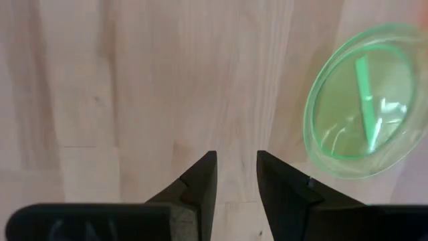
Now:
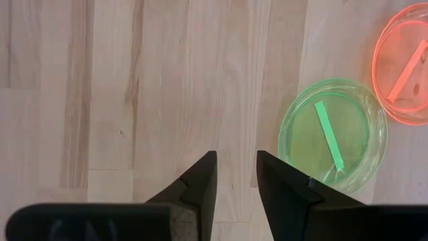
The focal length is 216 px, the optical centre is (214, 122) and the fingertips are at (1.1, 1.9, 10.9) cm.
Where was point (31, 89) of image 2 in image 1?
out of view
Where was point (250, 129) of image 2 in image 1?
[269, 92]
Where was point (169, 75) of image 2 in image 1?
[160, 16]
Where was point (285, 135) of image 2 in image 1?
[313, 101]
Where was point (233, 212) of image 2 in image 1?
[242, 192]
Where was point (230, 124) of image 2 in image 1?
[243, 86]
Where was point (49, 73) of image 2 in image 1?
out of view
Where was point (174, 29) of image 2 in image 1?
out of view
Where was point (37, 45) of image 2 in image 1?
out of view
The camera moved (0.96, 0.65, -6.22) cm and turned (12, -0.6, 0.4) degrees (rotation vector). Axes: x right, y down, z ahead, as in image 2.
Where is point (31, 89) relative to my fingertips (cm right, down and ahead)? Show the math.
Match in image 1: out of view, so can't triangulate
Estimated depth ≈ 21.3 cm
Right of the camera ≈ -18.4 cm
Down from the camera ≈ -3.3 cm
From the fingertips = (right, down, depth) − fingertips = (-18.4, -3.3, 21.3) − (1.1, 1.9, 10.9) = (-19.5, -5.2, 10.4) cm
Is that point where the fingertips would close? no
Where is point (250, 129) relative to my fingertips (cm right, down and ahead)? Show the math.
Match in image 1: (269, 92)
Lens distortion: small
Corrected for the turn = (269, 92) rotated by (-12, 0.6, -0.4) degrees = (271, 137)
Parallax in x = 271 − 250 = 21 px
Pixels from centre = 271 − 214 = 57 px
Depth = (focal length × move right − pixels from centre × move ahead) / parallax = (216 × 0.96 − 57 × (-6.22)) / 21 = (207.36 − (-354.54)) / 21 = 561.9 / 21 = 26.8 cm
Right of the camera = (x − centre x) × depth / focal length = (250 − 214) × 26.8 / 216 = 4.5 cm
Down from the camera = (y − centre y) × depth / focal length = (129 − 122) × 26.8 / 216 = 0.9 cm
From the fingertips = (right, down, depth) − fingertips = (4.5, 0.9, 26.8) − (1.1, 1.9, 10.9) = (3.4, -1.0, 15.9) cm
Is that point where the fingertips would close? no
